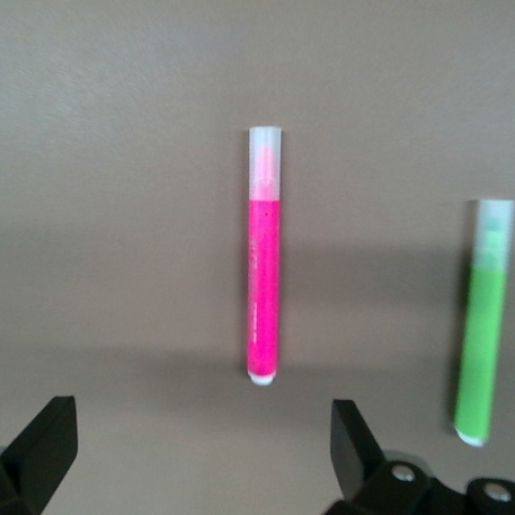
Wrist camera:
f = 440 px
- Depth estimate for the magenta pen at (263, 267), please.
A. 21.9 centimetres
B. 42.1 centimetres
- A.
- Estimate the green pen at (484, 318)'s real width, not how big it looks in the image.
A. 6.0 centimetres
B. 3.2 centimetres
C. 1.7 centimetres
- C.
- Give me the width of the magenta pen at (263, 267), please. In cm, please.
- 1.6 centimetres
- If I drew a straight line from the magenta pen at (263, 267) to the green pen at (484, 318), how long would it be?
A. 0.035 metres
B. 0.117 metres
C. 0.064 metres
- B.
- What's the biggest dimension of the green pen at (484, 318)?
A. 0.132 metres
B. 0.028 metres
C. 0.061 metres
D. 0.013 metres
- A.
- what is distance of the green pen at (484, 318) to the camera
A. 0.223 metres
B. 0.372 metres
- A.
